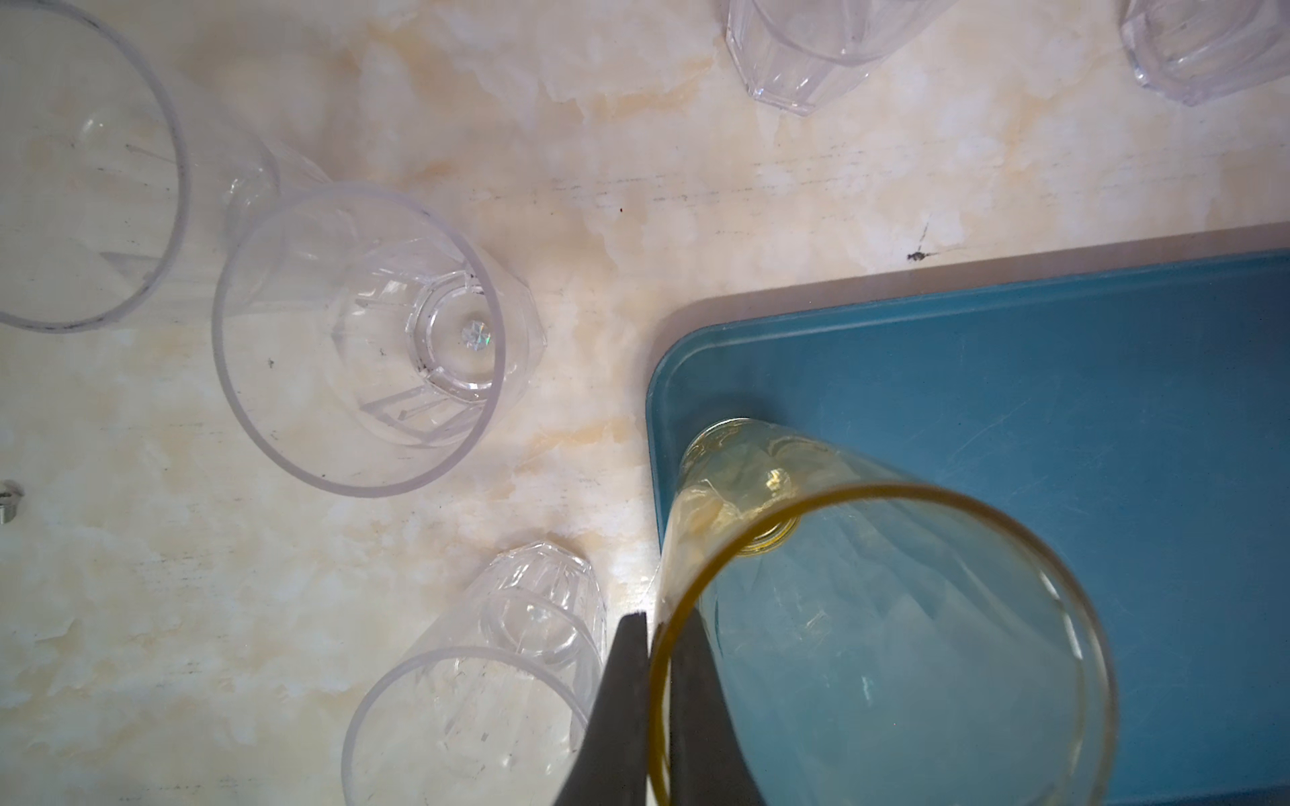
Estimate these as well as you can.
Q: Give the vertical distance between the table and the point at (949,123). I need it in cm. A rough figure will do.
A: 0
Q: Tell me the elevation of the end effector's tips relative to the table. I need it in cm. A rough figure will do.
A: 13
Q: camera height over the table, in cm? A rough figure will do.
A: 21
